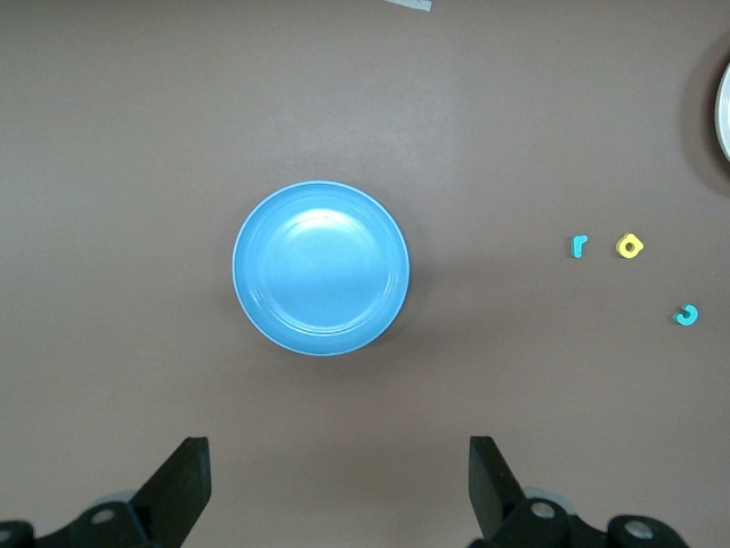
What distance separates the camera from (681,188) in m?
0.51

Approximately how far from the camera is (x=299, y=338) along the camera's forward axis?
0.52 m

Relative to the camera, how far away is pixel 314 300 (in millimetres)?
521

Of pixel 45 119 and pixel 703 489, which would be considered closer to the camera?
pixel 45 119

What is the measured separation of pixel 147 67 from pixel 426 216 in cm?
35.1

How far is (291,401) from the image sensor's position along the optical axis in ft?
1.81

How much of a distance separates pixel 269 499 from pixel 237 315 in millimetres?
250

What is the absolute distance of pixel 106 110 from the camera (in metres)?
0.49

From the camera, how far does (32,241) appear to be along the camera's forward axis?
51.7 cm

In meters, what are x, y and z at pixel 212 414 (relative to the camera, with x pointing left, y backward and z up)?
(0.196, -0.554, -0.171)

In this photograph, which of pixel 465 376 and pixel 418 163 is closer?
pixel 418 163

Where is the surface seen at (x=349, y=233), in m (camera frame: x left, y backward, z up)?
(0.022, -0.508, 0.052)

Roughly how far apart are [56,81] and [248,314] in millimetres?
334

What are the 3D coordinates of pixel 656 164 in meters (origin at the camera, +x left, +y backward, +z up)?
(-0.328, -0.499, 0.130)

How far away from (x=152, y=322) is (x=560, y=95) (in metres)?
0.54

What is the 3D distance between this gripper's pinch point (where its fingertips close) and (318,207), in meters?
0.37

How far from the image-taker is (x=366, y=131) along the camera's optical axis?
1.628 ft

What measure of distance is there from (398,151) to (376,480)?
0.41m

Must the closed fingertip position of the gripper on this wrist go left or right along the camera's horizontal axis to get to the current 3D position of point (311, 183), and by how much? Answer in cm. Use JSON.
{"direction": "left", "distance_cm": 5.2}

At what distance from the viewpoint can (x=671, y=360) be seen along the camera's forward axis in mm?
542

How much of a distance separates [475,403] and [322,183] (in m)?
0.33

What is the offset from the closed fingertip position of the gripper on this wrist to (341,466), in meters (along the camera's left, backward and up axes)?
(0.024, -0.402, -0.178)

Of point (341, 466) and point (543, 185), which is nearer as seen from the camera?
point (543, 185)

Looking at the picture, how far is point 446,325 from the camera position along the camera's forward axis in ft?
1.75

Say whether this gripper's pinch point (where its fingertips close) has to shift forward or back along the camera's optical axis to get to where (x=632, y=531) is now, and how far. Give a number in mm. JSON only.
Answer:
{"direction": "back", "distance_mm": 70}
